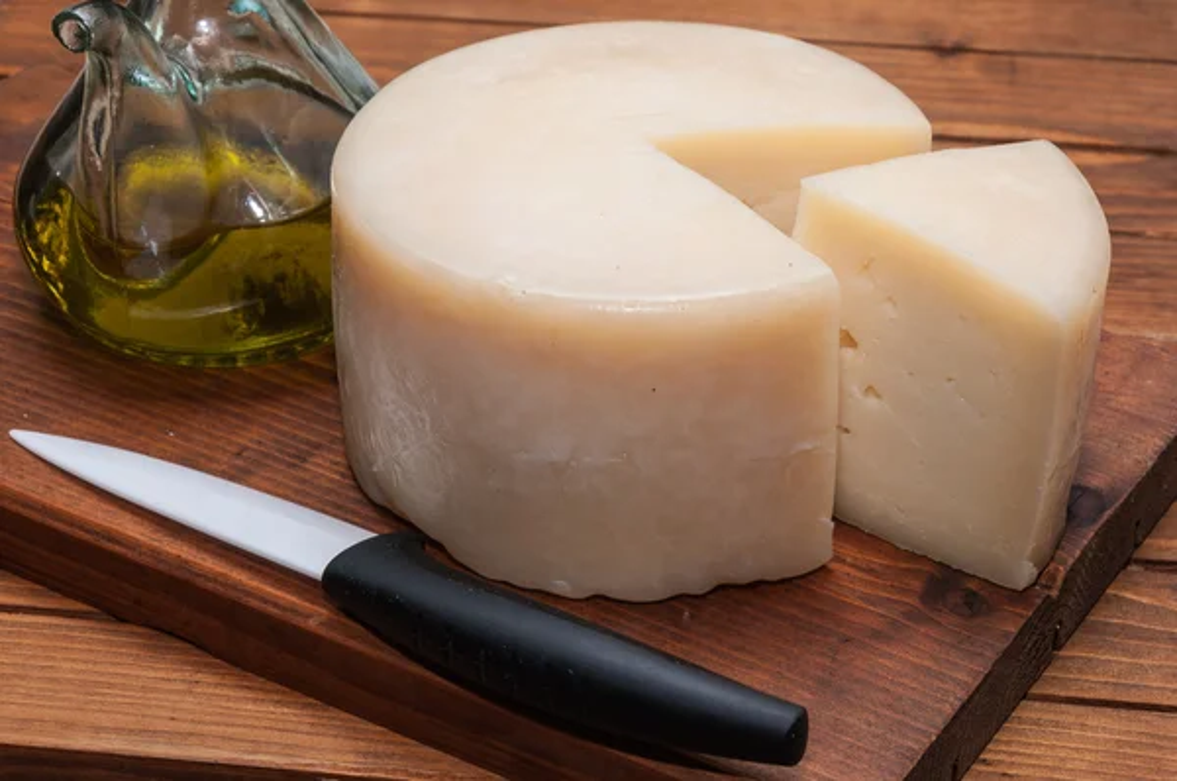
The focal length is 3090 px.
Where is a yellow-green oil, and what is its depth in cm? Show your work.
Location: (191, 267)
Edges: (22, 244), (328, 283)
Apparent size = √((328 − 22)² + (283 − 244)²) = 308 px
Real size ≈ 7.8 cm
Distance from the camera = focal length × real size / apparent size = 3090 × 7.8 / 308 = 78.3 cm
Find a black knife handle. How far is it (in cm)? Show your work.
Location: (554, 658)
Edges: (326, 572), (801, 752)
Apparent size = √((801 − 326)² + (752 − 572)²) = 508 px
Real size ≈ 10.9 cm
Distance from the camera = focal length × real size / apparent size = 3090 × 10.9 / 508 = 66.3 cm
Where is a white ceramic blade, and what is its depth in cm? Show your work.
Location: (204, 503)
Edges: (8, 432), (342, 550)
Apparent size = √((342 − 8)² + (550 − 432)²) = 354 px
Real size ≈ 8.3 cm
Distance from the camera = focal length × real size / apparent size = 3090 × 8.3 / 354 = 72.4 cm
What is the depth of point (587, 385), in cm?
68.1
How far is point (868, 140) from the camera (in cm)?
73.9
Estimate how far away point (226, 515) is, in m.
0.722
